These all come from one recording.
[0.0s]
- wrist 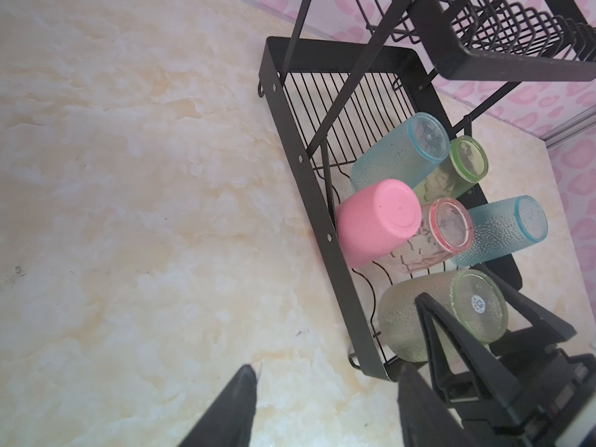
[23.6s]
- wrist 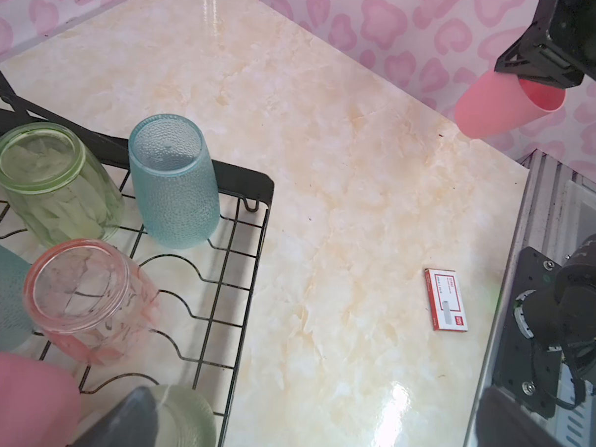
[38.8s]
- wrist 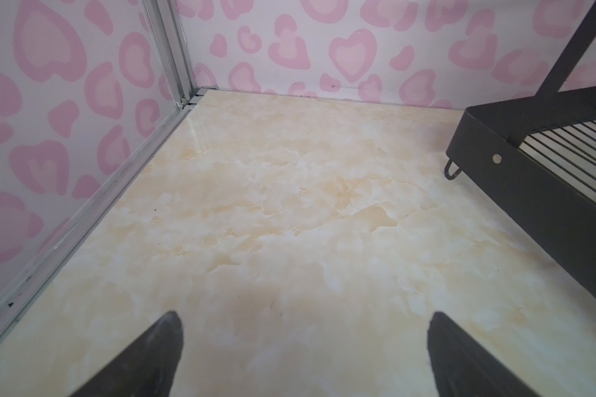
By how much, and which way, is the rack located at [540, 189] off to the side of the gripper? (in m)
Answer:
0.184 right
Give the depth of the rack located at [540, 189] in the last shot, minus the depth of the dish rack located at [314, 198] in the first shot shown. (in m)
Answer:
-0.113
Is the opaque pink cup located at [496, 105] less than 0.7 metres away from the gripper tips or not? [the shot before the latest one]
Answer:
yep
